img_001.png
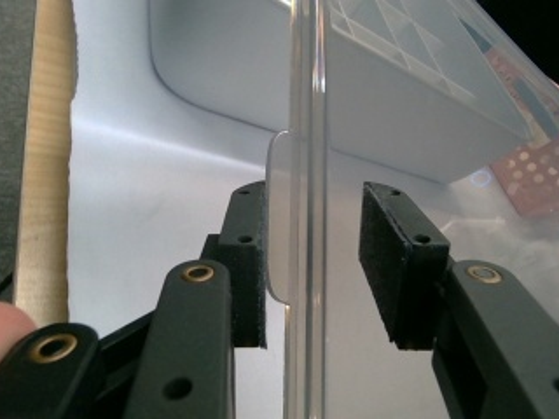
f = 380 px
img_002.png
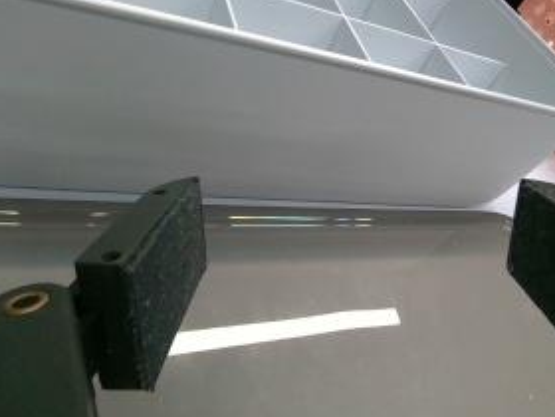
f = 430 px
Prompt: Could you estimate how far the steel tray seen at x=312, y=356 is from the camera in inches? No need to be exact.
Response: 6 inches

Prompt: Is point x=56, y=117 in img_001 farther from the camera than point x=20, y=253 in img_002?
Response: yes

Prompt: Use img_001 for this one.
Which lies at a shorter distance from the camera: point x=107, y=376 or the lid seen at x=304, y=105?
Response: point x=107, y=376

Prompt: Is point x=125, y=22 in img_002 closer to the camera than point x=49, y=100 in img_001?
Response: yes

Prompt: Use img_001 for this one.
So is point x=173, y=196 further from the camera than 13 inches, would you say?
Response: no

